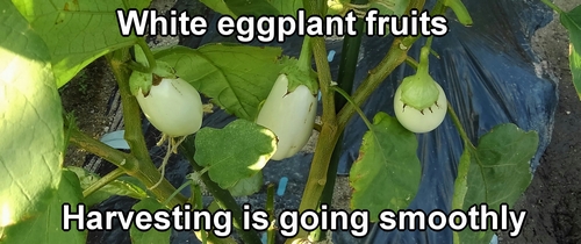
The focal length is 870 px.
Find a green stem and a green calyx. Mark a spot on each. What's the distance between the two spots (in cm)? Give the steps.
Green stem: pixel (137, 134), depth ≈ 71.1 cm
Green calyx: pixel (420, 86), depth ≈ 72.0 cm
Difference in the image plane ≈ 23.5 cm
Depth difference = 72.0 - 71.1 = 0.9 cm
Total distance = sqrt(difference in the image plane^2 + depth difference^2) = sqrt(23.5^2 + 0.9^2) = 23.5 cm
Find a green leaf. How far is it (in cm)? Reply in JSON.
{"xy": [228, 73], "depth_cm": 80.0}
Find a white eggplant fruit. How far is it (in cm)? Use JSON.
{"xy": [288, 116], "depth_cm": 75.2}
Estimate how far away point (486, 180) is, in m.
0.79
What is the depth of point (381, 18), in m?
0.73
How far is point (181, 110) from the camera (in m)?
0.71
